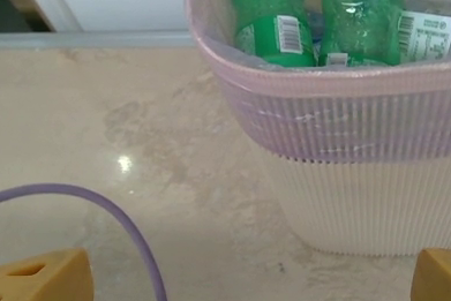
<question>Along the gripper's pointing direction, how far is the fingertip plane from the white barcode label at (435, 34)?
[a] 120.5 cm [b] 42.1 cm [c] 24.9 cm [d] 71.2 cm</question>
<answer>c</answer>
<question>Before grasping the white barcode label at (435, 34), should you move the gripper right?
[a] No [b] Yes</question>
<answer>b</answer>
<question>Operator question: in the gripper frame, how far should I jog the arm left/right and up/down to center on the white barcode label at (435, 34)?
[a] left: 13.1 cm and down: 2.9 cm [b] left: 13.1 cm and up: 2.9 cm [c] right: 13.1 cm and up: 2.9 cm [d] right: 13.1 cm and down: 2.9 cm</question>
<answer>d</answer>
